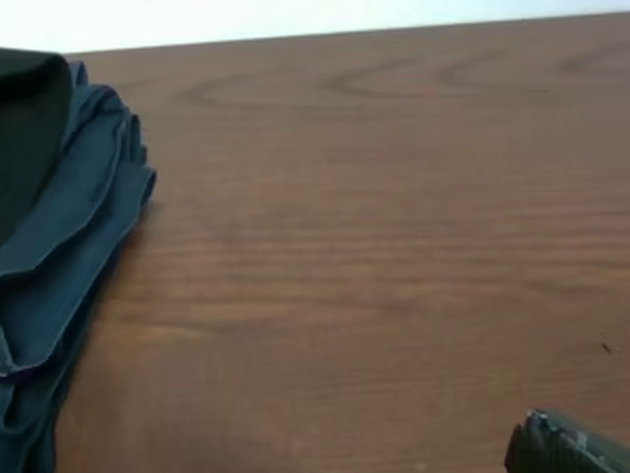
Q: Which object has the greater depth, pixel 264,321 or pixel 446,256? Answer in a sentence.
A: Of pixel 264,321 and pixel 446,256, the one farther from the camera is pixel 446,256.
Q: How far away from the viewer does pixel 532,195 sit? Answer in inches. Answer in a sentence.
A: The distance from the camera to pixel 532,195 comes out to 17.3 in.
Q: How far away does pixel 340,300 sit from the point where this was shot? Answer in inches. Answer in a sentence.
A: The range from the camera to pixel 340,300 is 13.9 in.
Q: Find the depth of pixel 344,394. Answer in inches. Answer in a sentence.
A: Pixel 344,394 sits 12.1 in from the camera.
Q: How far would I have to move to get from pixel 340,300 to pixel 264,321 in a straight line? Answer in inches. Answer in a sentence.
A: The segment joining pixel 340,300 and pixel 264,321 has a length of 1.6 in.
